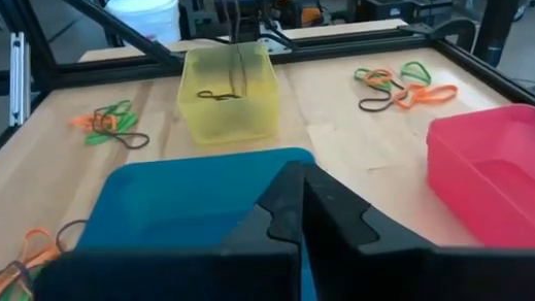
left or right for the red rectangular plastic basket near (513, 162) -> Right.
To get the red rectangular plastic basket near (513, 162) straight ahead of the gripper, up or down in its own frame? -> Down.
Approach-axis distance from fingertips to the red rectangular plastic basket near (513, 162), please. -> 23.4 cm.
